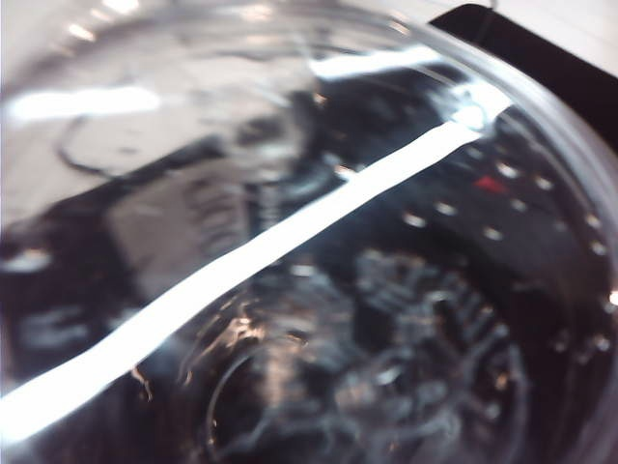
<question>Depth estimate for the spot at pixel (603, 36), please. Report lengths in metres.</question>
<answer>0.328</answer>
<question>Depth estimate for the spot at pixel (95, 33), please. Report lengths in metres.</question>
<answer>0.279</answer>
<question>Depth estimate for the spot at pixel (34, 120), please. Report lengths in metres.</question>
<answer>0.233</answer>
